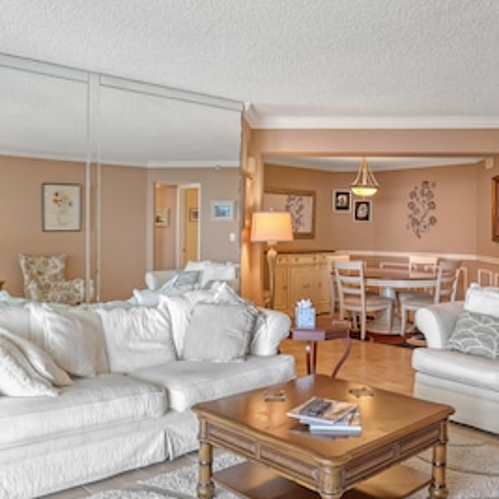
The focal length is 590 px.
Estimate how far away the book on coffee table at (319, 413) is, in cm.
268.6
